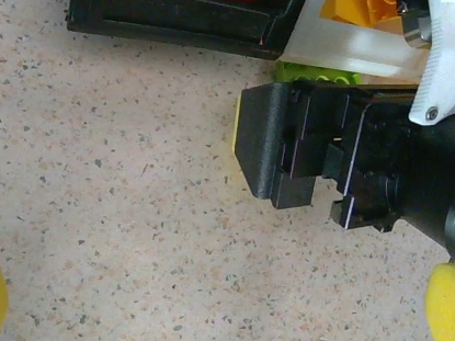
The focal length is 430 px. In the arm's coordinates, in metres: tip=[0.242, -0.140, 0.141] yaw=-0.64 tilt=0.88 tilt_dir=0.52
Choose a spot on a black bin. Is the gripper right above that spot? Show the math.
Black bin: pixel (175, 19)
Where the gripper would land: (97, 271)
Offset right in the picture: about 0.022 m
Offset up in the picture: about 0.123 m
Picture right, in the arm's axes = (cos(yaw), sin(yaw)) = (cos(-0.64), sin(-0.64)) = (0.802, -0.597)
Picture up, in the arm's axes = (-sin(yaw), cos(yaw)) = (0.597, 0.802)
Move = offset right * picture right + offset up * picture up = 0.022 * (0.802, -0.597) + 0.123 * (0.597, 0.802) = (0.091, 0.086) m
Target = tip + move = (0.242, -0.140) + (0.091, 0.086) = (0.333, -0.054) m
Length of the move = sqrt(0.091^2 + 0.086^2) = 0.125 m
Lined up (within 0.02 m)? 0.125 >= 0.02, so no
